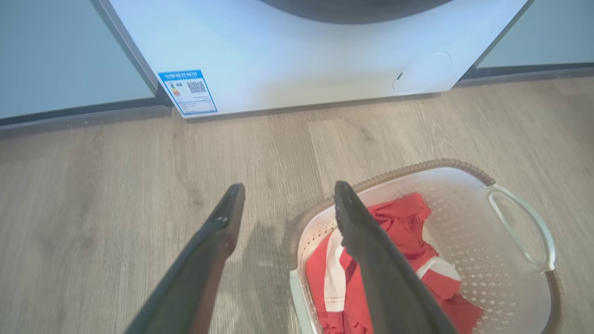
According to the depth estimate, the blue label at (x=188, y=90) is 38.8 cm from the camera.
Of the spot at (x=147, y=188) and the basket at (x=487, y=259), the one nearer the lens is the basket at (x=487, y=259).
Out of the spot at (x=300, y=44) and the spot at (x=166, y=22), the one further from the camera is the spot at (x=300, y=44).
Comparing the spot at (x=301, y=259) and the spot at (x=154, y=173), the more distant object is the spot at (x=154, y=173).
